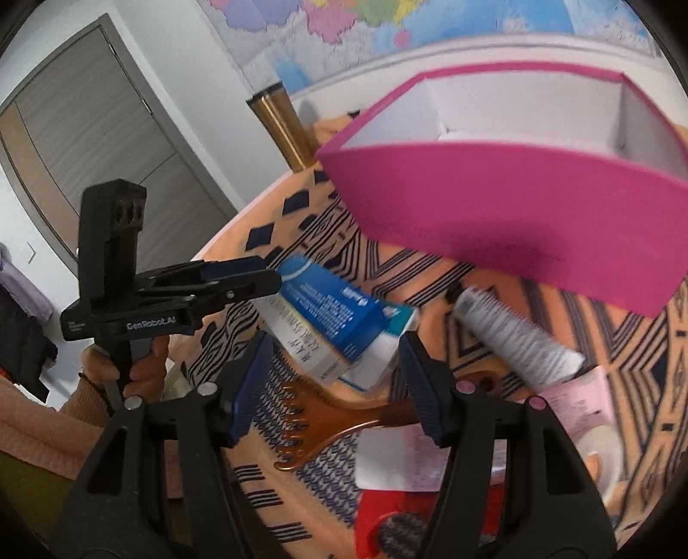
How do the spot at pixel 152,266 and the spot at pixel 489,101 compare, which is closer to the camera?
the spot at pixel 489,101
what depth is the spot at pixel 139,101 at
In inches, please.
34.3 inches
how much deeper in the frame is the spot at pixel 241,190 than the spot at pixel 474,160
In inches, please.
47.3 inches
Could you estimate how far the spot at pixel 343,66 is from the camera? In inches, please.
15.8 inches
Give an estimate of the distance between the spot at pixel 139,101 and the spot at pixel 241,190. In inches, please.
31.8 inches
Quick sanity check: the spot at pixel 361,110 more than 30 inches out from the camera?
no
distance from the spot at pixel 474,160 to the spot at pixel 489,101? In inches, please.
9.7 inches
